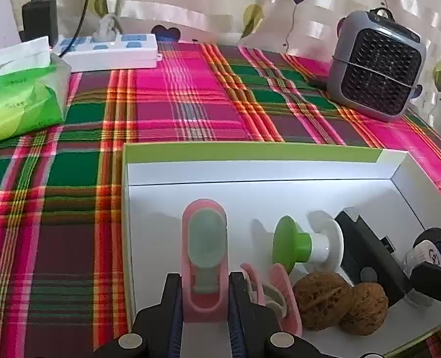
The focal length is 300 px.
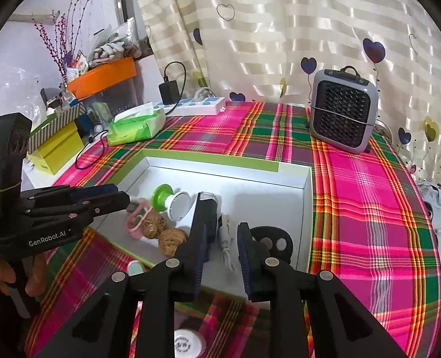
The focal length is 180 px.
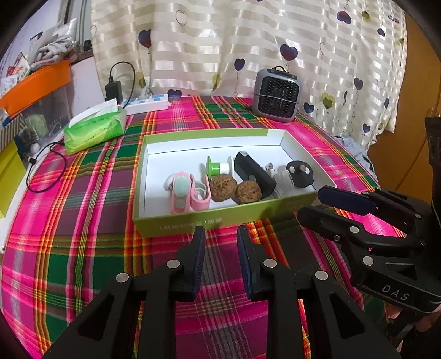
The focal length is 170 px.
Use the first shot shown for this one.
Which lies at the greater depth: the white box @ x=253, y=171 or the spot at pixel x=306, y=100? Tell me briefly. The spot at pixel x=306, y=100, I'd say.
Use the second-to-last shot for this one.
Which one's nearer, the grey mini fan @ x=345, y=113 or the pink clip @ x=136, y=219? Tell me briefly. Going with the pink clip.
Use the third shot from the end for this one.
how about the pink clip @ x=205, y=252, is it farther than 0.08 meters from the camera Yes.
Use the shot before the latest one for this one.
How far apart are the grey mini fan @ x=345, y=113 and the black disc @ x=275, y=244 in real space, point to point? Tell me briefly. Approximately 0.242 meters.
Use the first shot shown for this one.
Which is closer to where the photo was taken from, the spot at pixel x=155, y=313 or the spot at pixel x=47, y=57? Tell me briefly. It looks like the spot at pixel x=155, y=313 is nearer.
